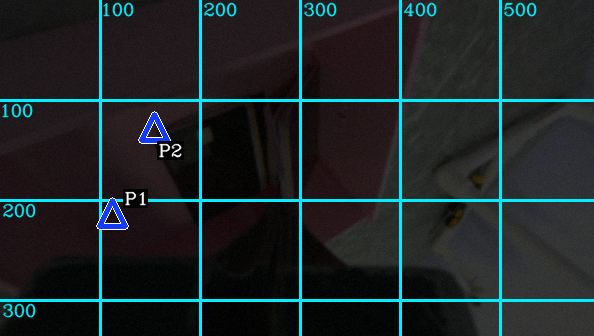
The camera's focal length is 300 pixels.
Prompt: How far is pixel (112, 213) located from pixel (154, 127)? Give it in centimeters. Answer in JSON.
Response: {"value_cm": 6.2}

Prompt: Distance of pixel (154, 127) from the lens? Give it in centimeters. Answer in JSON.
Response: {"value_cm": 15.9}

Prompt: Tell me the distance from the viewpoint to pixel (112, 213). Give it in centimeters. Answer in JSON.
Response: {"value_cm": 17.8}

